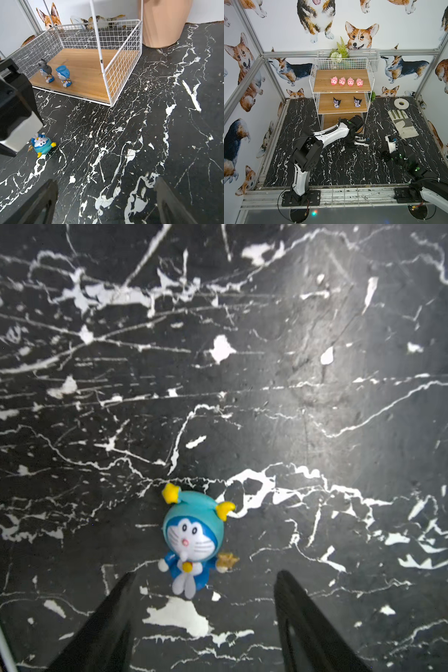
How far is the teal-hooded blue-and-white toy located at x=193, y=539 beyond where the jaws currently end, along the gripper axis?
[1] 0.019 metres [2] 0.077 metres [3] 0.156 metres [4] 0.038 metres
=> [1] 0.019 metres
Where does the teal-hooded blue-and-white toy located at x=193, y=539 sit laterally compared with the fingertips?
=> 0.008 metres to the left.
